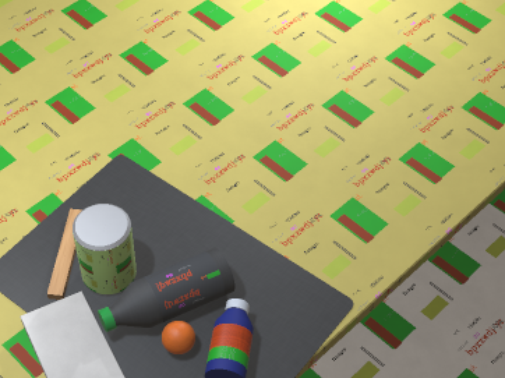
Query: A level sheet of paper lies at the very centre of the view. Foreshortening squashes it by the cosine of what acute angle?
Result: 39°
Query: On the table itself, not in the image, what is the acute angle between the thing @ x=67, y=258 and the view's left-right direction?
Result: 85°
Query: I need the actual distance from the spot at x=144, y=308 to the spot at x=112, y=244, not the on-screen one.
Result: 9.0 cm
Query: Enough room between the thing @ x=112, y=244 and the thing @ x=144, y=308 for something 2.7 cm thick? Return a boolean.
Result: false
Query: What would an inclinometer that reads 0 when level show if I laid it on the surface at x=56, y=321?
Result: 0°
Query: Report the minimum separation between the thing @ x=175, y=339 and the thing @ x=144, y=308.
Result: 0.7 cm
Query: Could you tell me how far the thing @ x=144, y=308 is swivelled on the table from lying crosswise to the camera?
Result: 29°
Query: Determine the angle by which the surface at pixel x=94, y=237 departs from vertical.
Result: 89°
